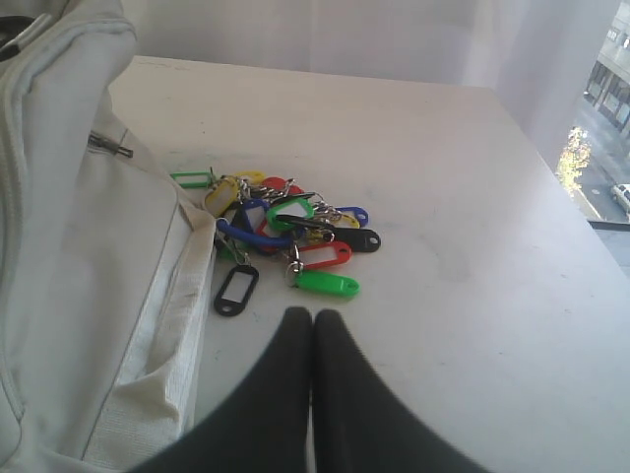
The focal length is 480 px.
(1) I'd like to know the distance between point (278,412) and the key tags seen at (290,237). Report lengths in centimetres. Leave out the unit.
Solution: 30.1
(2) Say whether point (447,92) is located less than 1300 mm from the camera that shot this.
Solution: yep
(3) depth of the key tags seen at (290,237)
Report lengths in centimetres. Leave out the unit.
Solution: 37.4
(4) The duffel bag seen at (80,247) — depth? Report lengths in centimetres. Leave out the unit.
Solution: 27.1
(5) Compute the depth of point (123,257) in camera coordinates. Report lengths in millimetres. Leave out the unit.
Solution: 284
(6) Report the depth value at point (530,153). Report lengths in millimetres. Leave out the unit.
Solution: 551
